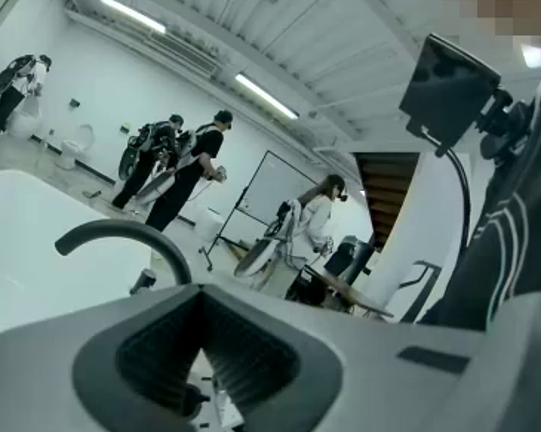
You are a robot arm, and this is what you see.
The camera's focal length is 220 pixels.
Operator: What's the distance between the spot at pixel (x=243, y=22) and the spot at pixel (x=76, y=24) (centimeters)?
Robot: roughly 349.3 cm
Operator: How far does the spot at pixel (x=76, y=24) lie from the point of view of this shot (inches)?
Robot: roughly 84.4 in
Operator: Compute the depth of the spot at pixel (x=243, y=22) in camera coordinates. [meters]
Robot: roughly 2.099 m
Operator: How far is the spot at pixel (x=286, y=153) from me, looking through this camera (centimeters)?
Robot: roughly 481.6 cm
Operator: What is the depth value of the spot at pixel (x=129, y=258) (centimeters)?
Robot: roughly 80.3 cm
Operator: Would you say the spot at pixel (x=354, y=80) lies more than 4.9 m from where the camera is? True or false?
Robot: false
